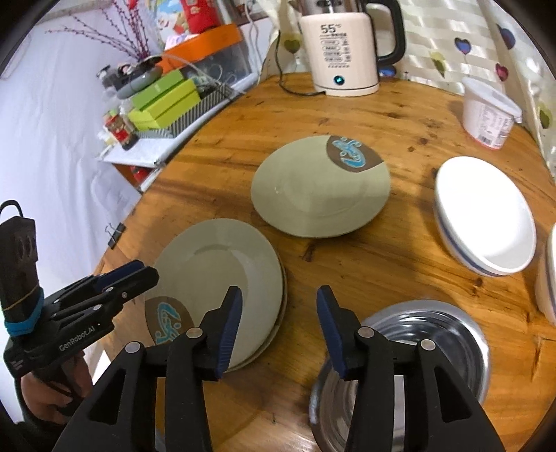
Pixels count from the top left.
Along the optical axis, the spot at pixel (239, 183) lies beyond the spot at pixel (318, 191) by 0.05 m.
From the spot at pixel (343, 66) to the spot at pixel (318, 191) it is 0.28 m.
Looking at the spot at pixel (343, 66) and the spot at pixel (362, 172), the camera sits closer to the spot at pixel (362, 172).
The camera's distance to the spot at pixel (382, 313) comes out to 0.12 m.
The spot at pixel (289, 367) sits 0.15 m from the camera.
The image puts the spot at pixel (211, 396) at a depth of 0.15 m.
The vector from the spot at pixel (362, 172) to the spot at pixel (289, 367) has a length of 0.20 m.
